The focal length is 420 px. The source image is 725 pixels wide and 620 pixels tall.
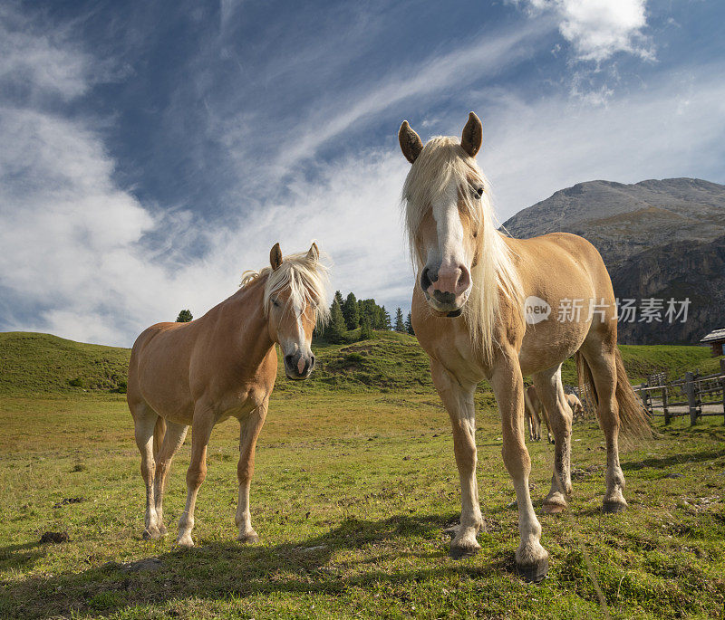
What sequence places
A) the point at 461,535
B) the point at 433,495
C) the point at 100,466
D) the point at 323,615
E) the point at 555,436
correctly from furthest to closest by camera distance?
the point at 100,466, the point at 433,495, the point at 555,436, the point at 461,535, the point at 323,615

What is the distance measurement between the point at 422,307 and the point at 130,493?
8.97 m

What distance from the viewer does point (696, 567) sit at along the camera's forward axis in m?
3.15

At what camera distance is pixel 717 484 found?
5.63m

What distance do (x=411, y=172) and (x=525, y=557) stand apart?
3.10 metres

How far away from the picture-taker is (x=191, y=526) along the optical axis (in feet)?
16.6

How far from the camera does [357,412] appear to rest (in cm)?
3641

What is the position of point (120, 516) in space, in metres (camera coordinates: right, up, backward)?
(-4.19, -3.58, -7.26)

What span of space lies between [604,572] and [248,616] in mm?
2640

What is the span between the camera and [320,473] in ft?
36.9

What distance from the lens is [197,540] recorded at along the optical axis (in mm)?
5223

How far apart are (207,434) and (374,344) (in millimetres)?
70800

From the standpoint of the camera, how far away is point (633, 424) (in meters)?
6.03

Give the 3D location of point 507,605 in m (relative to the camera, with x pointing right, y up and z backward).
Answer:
(0.97, -1.99, -2.81)

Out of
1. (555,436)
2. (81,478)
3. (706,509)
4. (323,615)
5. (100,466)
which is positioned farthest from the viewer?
(100,466)

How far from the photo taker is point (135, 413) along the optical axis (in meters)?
6.94

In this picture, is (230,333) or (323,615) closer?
(323,615)

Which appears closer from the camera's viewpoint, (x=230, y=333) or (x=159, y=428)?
(x=230, y=333)

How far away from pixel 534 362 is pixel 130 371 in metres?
7.10

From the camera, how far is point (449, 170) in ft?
10.5

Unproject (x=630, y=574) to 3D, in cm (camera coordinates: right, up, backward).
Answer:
(196, -194, -306)

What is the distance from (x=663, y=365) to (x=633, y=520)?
64329mm

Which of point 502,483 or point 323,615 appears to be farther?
point 502,483
